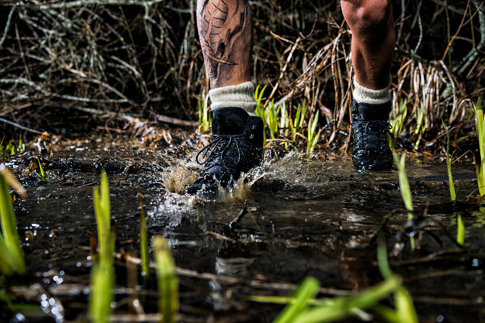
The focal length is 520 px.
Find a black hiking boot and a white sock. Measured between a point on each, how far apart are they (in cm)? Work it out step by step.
Black hiking boot: at (229, 151), depth ≈ 115.6 cm
White sock: at (234, 97), depth ≈ 120.0 cm
Offset in the image plane ≈ 12.5 cm
Depth offset = 120.0 - 115.6 = 4.4 cm
Straight-line distance = √(offset in the image plane² + depth offset²) = √(12.5² + 4.4²) = 13.3 cm
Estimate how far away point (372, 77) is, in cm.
137.5
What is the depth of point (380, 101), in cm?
141.2
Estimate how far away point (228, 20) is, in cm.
123.5
